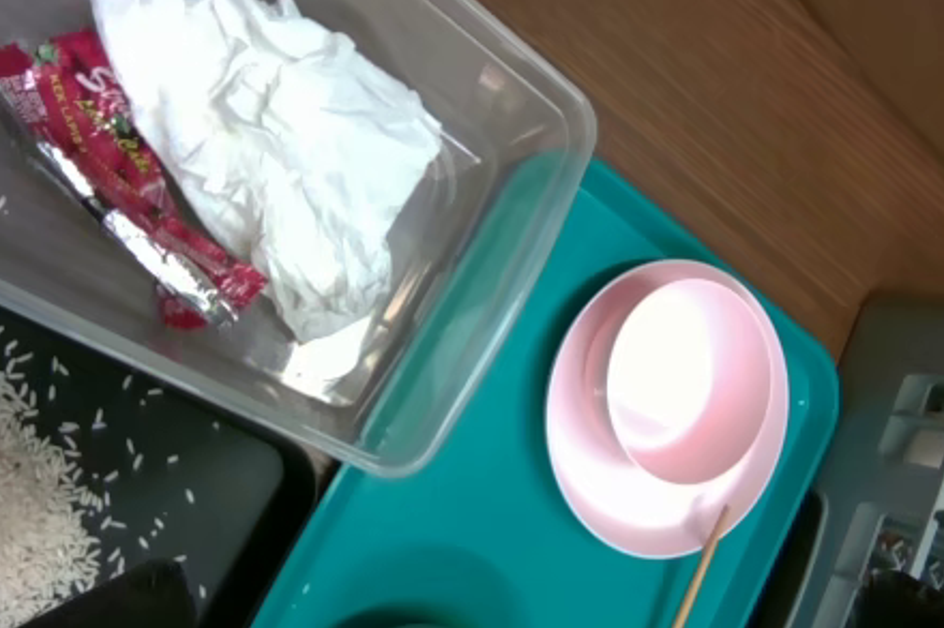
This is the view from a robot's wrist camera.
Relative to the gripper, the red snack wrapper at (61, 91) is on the left.
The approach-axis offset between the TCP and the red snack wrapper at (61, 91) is 8.6 inches.
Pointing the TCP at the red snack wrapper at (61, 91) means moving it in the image up.
